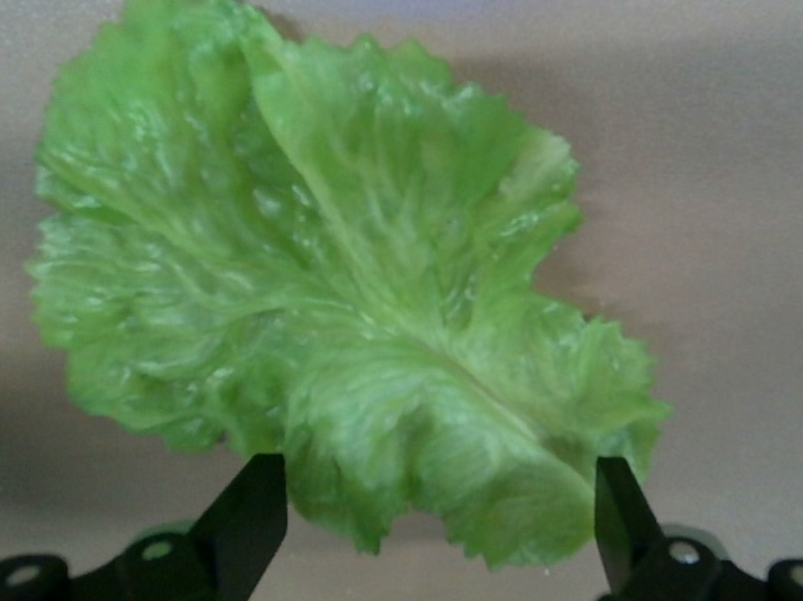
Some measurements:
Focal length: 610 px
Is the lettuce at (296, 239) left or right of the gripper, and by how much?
3 cm left
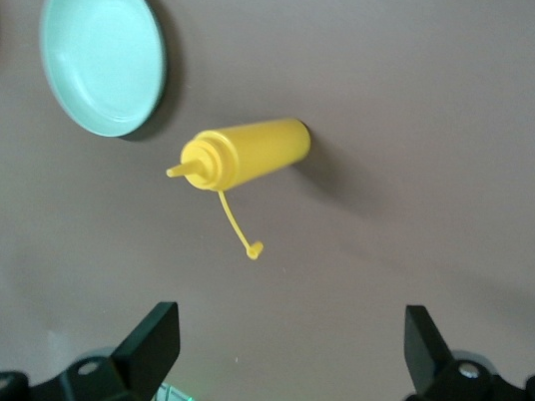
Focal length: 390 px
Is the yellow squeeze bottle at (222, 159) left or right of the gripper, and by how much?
6 cm left
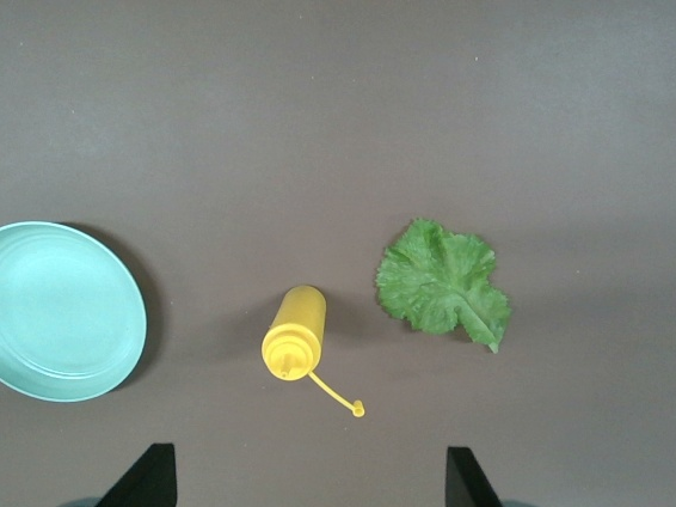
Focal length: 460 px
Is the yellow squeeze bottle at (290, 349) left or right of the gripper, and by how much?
3 cm left
